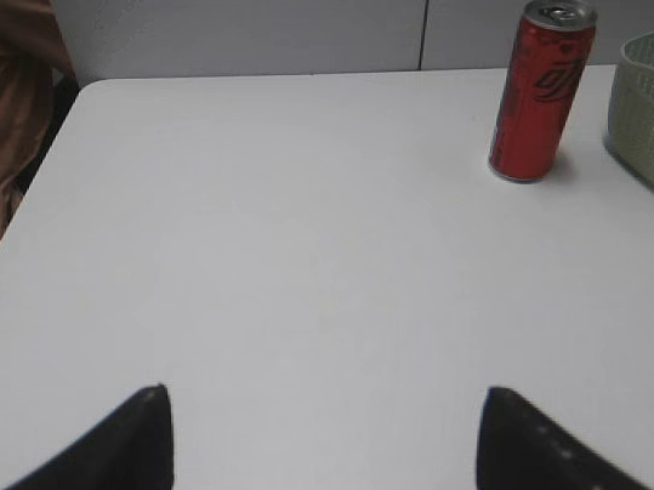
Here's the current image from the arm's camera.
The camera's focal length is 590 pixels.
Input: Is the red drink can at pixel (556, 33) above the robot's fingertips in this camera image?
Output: yes
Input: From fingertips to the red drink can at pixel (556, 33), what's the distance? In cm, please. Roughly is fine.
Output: 41 centimeters
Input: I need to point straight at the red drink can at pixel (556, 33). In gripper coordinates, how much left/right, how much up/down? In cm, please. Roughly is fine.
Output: right 17 centimeters and up 8 centimeters
